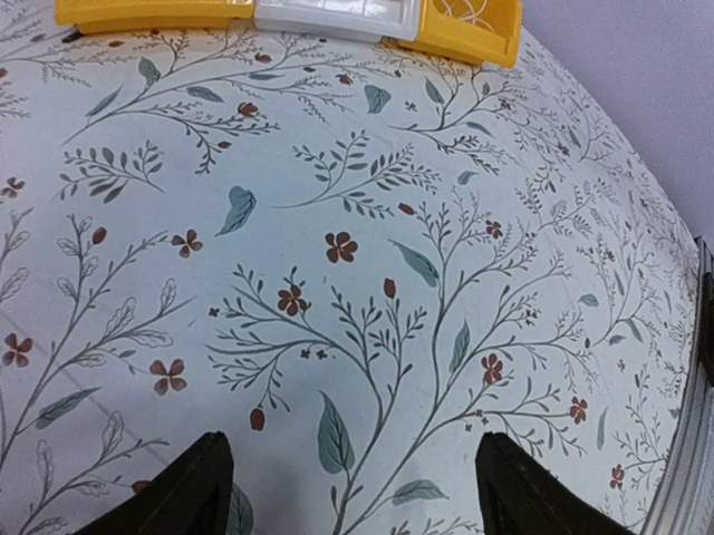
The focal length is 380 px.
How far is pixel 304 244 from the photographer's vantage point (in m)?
0.167

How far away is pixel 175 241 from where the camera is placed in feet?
0.476

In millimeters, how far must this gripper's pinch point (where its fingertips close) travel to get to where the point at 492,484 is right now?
39

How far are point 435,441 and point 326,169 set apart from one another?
141 millimetres

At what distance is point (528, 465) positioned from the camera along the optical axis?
7.2cm

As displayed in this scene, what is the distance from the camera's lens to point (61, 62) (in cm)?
15.8

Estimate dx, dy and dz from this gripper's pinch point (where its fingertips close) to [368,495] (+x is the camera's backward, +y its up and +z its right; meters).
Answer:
(-0.035, -0.039, 0.006)

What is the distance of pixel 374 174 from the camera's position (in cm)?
20.4

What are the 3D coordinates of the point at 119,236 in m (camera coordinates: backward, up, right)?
(-0.136, 0.010, -0.096)

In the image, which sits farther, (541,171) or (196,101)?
(541,171)

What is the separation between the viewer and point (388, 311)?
16.9 centimetres

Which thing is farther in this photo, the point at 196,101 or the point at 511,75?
the point at 511,75

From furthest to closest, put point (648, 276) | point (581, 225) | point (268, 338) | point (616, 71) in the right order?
1. point (616, 71)
2. point (648, 276)
3. point (581, 225)
4. point (268, 338)

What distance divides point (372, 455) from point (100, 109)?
208 millimetres

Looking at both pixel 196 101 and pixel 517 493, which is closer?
pixel 517 493

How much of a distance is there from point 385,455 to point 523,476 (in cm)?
7.9

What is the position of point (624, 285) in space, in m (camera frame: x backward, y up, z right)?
(-0.265, -0.020, 0.229)

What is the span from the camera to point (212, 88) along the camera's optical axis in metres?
0.189

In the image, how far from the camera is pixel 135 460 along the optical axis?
10.4 cm

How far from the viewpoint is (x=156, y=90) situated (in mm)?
174

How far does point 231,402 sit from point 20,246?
0.361 feet

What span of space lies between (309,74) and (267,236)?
0.417ft

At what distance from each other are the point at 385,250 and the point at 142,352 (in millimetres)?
118

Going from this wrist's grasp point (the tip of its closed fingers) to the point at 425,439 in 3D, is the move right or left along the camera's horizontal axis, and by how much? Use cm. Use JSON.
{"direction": "right", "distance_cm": 3.0}

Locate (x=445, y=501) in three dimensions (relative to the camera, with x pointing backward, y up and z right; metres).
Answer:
(-0.138, -0.102, 0.039)

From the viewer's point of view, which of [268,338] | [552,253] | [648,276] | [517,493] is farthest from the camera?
[648,276]

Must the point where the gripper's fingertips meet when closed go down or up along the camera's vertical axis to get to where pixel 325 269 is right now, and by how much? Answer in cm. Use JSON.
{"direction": "up", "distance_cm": 4.9}
